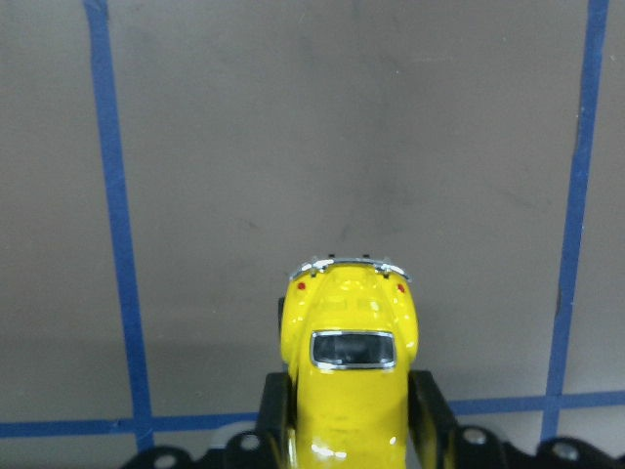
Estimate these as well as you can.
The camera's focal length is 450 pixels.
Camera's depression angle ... 77 deg
